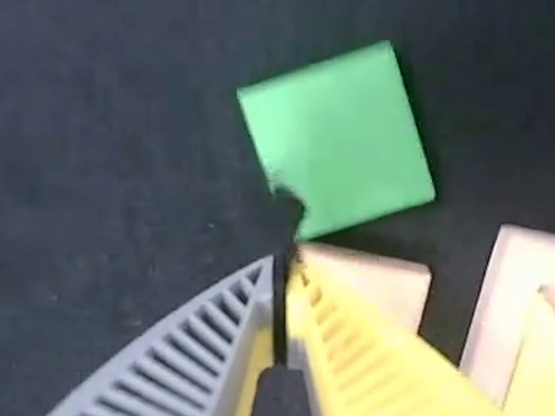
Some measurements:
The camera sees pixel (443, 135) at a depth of 14.6 centimeters.
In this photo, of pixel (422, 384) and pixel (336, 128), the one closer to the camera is pixel (422, 384).
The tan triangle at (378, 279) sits 14.6 centimeters from the camera.
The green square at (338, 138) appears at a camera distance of 14.2 centimeters.
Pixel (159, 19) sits 14.7 centimeters from the camera.
